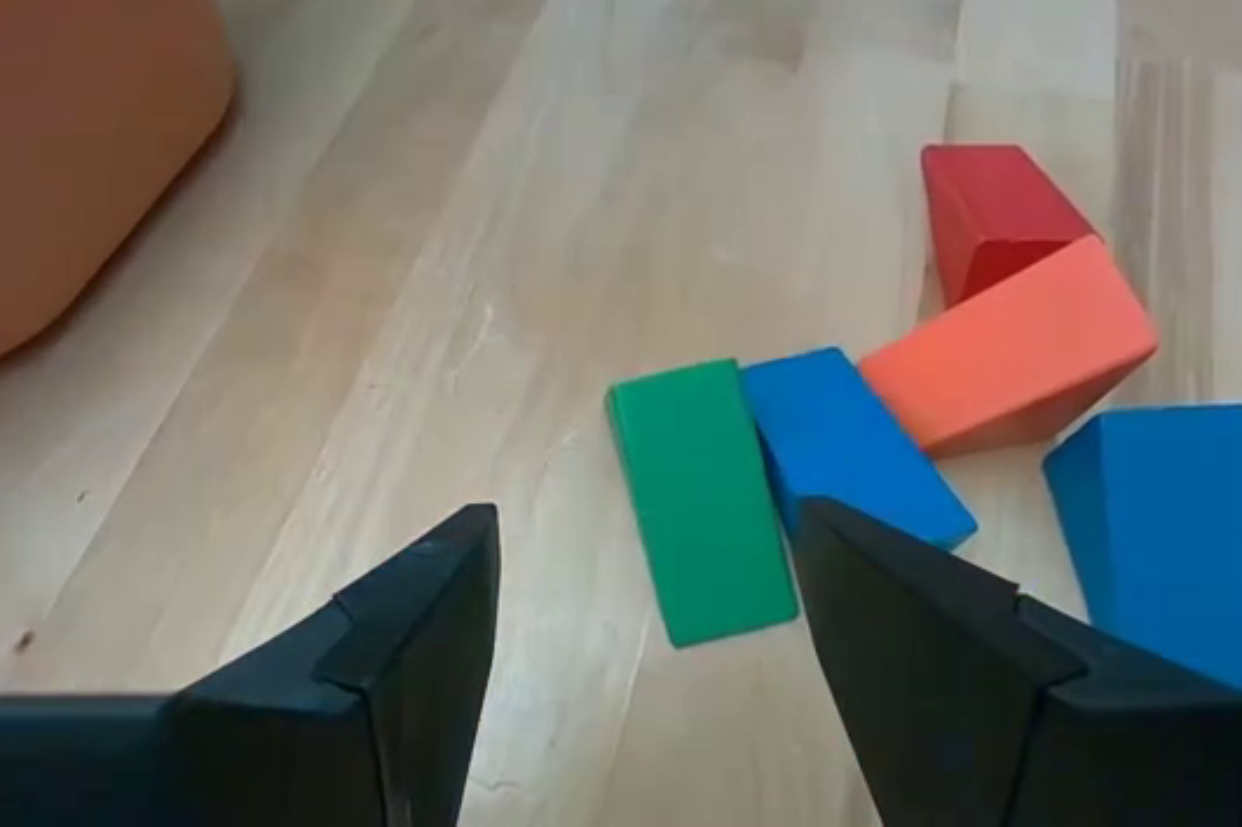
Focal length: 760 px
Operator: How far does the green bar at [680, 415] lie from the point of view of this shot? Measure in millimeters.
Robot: Maybe 173mm.
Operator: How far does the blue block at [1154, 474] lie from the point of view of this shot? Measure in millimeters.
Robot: Maybe 157mm.
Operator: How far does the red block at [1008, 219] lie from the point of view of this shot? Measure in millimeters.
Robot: Maybe 188mm.
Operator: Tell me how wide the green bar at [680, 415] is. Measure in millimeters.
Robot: I'd say 30mm.
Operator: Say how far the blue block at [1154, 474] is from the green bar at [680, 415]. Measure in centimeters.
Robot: approx 9.9cm
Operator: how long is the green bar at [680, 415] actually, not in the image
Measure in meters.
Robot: 0.061m, roughly.
